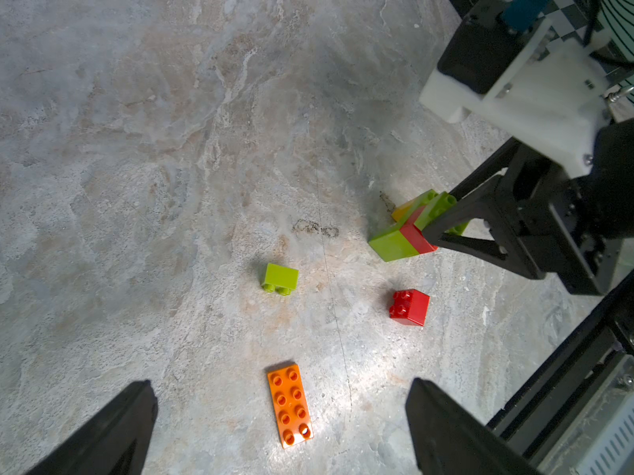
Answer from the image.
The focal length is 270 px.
The fingertips would draw even with the small lime green brick at pixel (280,281) after a forward move of 0.153 m.
With respect to the gripper tips, the lateral displacement of the small lime green brick at pixel (280,281) is 0.001 m to the right.
